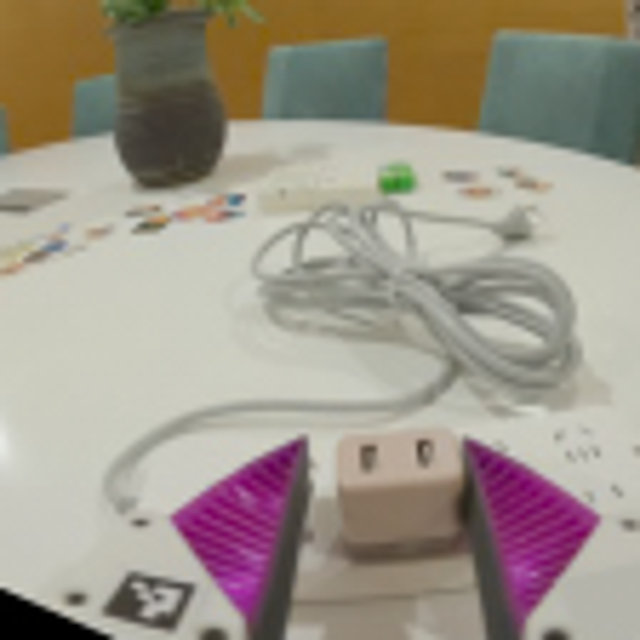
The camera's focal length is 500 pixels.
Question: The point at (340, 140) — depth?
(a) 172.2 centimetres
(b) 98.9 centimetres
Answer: (b) 98.9 centimetres

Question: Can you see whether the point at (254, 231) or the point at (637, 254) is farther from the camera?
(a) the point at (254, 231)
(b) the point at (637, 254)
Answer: (a) the point at (254, 231)

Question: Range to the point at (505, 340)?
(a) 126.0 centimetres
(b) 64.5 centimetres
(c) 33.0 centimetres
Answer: (c) 33.0 centimetres

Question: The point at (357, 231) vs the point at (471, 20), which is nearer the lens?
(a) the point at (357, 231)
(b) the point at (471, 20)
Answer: (a) the point at (357, 231)

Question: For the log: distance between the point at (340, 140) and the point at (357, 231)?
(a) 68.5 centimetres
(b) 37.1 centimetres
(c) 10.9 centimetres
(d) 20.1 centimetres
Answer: (a) 68.5 centimetres

